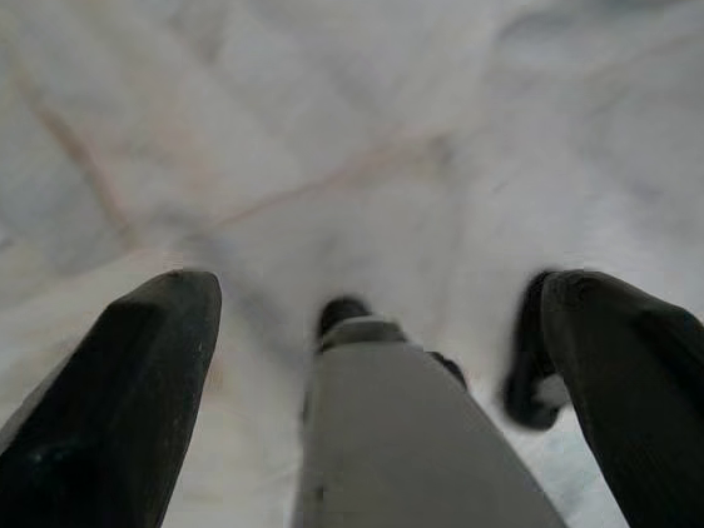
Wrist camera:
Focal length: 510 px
Prompt: The point at <429, 217> is how far from the camera?
A) 42 centimetres
B) 20 centimetres
C) 61 centimetres
D) 29 centimetres
Response: C

Prompt: Is the point at <371, 250> less than 30 centimetres out from the lens?
A) No
B) Yes
Response: A

Prompt: Of the point at <470, 492> and the point at <90, 180>, which has the smaller depth?
A) the point at <90, 180>
B) the point at <470, 492>
Response: B

Prompt: how far is it the point at <396, 130> to the point at <554, 285>
A) 54 centimetres
B) 8 centimetres
C) 15 centimetres
D) 28 centimetres
Response: A

Prompt: Next: the point at <268, 354> or the point at <554, 285>, which is closer to the camera?
A) the point at <268, 354>
B) the point at <554, 285>
Response: B

Prompt: So how far away from us is the point at <396, 130> in this picture?
A) 61 centimetres
B) 99 centimetres
Response: A

Prompt: how far is the point at <429, 217> from the point at <371, 250> in real life
A) 2 centimetres
B) 4 centimetres
C) 8 centimetres
D) 1 centimetre
Response: C

